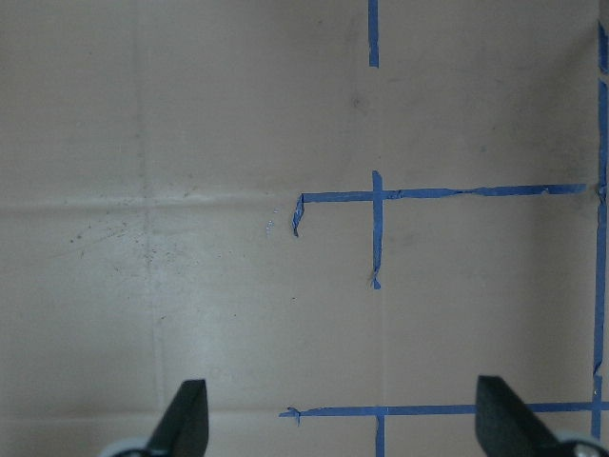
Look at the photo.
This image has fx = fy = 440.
Question: Depth to the surface at [348, 305], please. Reply in plain English.
Answer: Looking through the camera, the surface at [348, 305] is about 19.2 inches away.

Question: How far off is the surface at [499, 424] from whoever took this picture? Reply in plain English.
Answer: The surface at [499, 424] lies at roughly 5.0 inches from the camera.

Question: What's the range from the camera to the surface at [88, 280]? Reply in plain English.
Answer: The distance from the camera to the surface at [88, 280] comes out to 19.4 inches.

Question: distance from camera to the surface at [83, 364]? Reply in plain English.
Answer: From the viewpoint of this photo, the surface at [83, 364] is 19.7 inches away.

Question: Tell me the distance from the camera to the surface at [154, 307]. Reply in plain English.
Answer: From the lens, the surface at [154, 307] is about 19.4 inches away.

